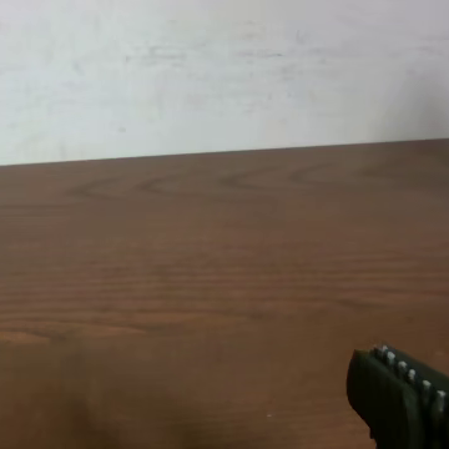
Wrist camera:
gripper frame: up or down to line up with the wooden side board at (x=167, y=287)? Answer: Down
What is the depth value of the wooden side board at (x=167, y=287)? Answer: About 36.5 cm
